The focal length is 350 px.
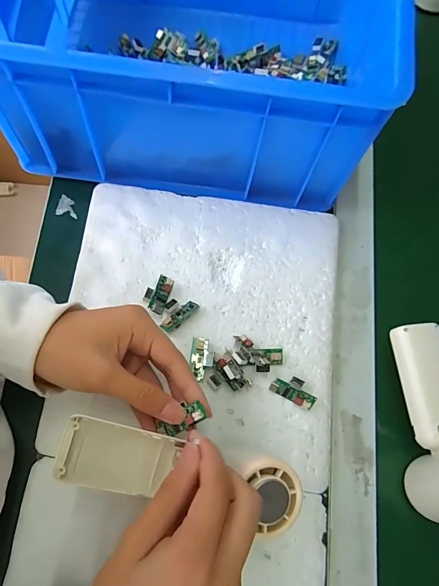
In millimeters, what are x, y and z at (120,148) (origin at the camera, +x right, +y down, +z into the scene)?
(-96, -127, 359)

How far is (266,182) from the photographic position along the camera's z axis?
384mm

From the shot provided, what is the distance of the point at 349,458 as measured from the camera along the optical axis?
304 mm

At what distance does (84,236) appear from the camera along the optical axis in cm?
36.0

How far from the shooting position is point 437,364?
12.50 inches

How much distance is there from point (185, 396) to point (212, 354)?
0.07 m

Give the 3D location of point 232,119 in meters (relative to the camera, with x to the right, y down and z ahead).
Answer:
(0.007, -0.128, 0.316)

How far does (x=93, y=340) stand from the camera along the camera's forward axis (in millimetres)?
227

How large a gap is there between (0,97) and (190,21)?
284 millimetres

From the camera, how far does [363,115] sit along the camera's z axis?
0.30 metres

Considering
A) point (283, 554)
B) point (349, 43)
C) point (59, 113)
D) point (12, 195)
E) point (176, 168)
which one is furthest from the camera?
point (12, 195)

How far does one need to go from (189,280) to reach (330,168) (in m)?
0.16

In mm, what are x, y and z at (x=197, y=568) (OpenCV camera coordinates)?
(-11, 136, 149)

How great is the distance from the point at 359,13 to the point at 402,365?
0.39 metres

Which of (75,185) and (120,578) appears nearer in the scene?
(120,578)

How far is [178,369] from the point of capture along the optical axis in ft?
0.81

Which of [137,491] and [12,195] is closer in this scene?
[137,491]

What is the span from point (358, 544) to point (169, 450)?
189mm

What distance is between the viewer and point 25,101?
32.0 cm

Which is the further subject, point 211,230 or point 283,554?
point 211,230

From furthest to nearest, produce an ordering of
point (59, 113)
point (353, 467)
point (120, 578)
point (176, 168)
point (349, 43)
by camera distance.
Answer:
point (349, 43), point (176, 168), point (59, 113), point (353, 467), point (120, 578)

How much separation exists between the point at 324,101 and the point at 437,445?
27.7cm

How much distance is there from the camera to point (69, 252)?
0.35 metres
